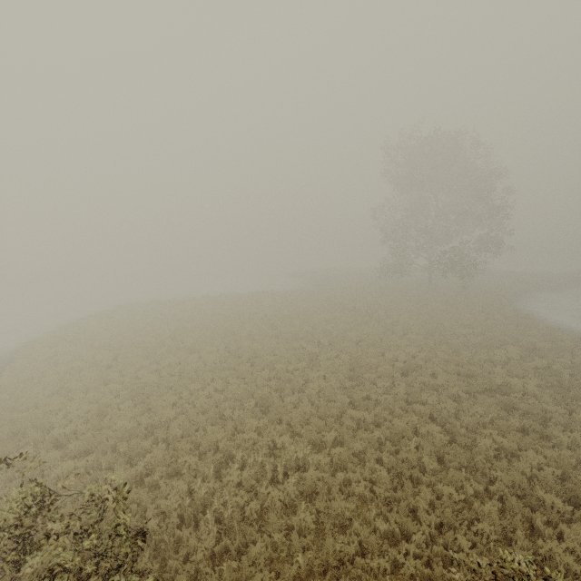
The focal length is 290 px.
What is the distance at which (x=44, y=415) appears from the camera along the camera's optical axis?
1223 cm

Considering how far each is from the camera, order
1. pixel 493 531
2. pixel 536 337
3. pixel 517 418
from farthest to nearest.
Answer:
pixel 536 337 > pixel 517 418 > pixel 493 531

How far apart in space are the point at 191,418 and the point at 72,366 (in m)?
9.79

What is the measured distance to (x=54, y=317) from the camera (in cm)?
2923

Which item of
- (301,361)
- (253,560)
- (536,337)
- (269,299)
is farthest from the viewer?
(269,299)

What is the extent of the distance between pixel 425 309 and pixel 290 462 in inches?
841

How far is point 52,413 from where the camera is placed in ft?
41.1

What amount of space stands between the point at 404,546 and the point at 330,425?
15.6 feet

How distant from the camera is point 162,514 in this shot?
8.21 m

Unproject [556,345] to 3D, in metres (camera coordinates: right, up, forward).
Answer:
(16.62, -3.44, 18.19)

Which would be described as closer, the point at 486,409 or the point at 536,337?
the point at 486,409

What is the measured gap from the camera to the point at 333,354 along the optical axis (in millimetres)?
17203

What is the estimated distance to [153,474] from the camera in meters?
9.47

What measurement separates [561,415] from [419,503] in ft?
25.0

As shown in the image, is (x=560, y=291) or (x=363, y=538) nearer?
(x=363, y=538)

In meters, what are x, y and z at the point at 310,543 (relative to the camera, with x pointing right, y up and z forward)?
(0.47, -5.87, 6.75)

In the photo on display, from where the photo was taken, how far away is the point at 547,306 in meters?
28.1

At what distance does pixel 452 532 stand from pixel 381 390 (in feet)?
21.9

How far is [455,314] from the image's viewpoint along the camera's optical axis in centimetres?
2495

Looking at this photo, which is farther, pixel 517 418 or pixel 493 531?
pixel 517 418
